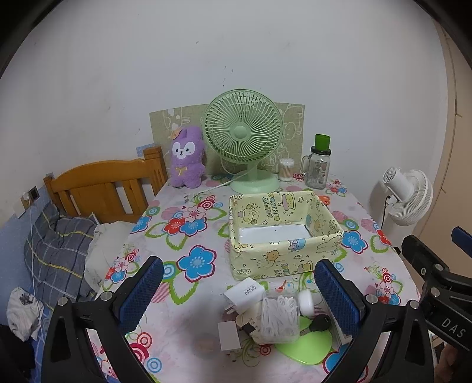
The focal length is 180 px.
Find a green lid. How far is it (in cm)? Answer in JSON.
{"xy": [321, 140], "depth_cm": 51.4}
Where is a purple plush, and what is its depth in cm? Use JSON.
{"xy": [187, 169], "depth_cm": 60.7}
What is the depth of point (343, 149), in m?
0.66
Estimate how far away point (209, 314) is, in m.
0.27
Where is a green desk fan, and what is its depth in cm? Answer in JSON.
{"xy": [243, 125], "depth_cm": 42.1}
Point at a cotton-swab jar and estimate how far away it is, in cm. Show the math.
Pixel: (286, 164)
Opposite edges: (286, 158), (286, 181)
Span in pixels = 181 - 158 = 23 px
Actual span ~ 8.5 cm
Distance = focal length * actual span / span in pixels = 180 * 8.5 / 23 = 66.5 cm
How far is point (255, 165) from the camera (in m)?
0.59
